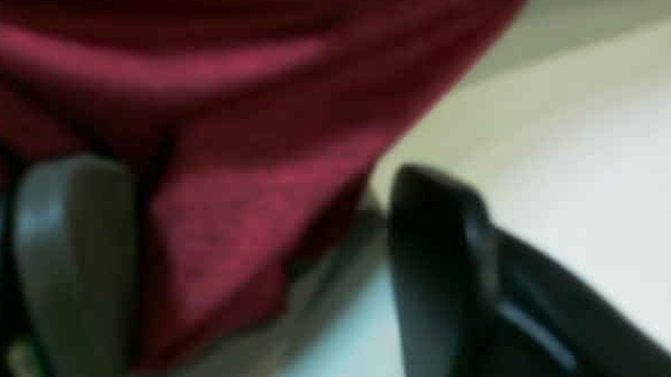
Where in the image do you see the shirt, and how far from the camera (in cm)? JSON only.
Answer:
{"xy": [214, 18], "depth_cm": 12.8}

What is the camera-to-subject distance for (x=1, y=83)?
0.118m

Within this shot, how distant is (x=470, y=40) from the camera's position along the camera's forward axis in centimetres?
13.4

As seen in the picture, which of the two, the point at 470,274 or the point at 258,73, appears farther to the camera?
the point at 258,73

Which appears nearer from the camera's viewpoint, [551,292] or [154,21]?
[551,292]

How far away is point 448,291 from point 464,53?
0.063m

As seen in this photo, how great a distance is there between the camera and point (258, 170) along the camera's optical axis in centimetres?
12.1

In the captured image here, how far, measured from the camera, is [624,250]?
13.3cm

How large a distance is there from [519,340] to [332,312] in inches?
2.09

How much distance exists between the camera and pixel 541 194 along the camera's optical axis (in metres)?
0.135

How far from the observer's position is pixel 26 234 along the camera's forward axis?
74mm

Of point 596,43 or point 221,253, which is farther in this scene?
point 596,43

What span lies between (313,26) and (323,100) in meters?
0.015

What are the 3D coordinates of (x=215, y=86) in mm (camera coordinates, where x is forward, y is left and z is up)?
(121, 23, 19)

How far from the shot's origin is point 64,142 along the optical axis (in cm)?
12.2

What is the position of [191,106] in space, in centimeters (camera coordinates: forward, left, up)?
(12.1, 2.8, 1.6)

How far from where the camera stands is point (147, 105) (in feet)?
0.390

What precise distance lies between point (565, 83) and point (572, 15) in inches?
0.59
